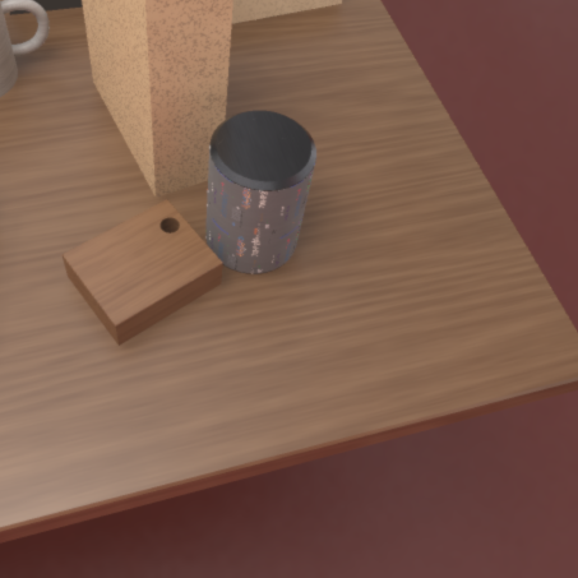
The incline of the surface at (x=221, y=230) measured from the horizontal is 90°.
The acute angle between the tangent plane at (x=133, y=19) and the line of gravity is 0°.
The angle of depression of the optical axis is 57°.
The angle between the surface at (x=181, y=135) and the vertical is 0°.
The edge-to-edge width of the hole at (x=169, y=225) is 15 millimetres.
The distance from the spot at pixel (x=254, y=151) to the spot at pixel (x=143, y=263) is 117 millimetres.
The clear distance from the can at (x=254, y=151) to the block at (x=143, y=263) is 9 millimetres.
